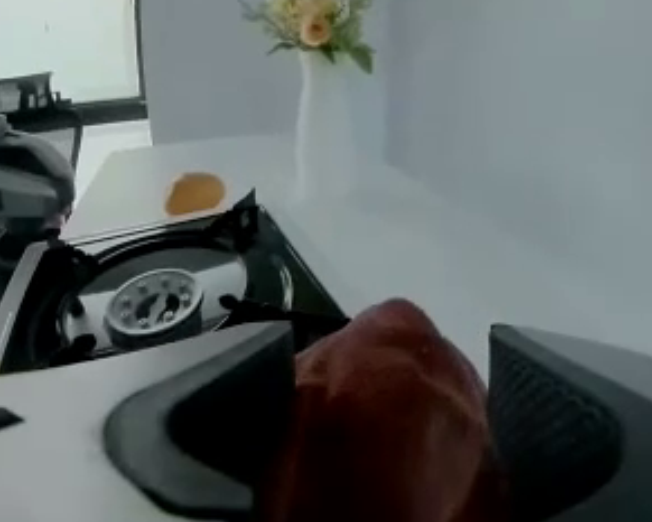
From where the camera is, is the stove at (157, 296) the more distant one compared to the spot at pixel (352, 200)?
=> no
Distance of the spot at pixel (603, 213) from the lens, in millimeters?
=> That's 653 millimeters.
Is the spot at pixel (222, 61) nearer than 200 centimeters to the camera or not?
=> yes
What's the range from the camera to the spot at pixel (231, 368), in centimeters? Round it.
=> Close to 9 centimeters.
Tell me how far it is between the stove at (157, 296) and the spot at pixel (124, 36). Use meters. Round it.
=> Straight line: 1.57 meters.
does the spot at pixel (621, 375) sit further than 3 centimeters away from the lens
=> yes
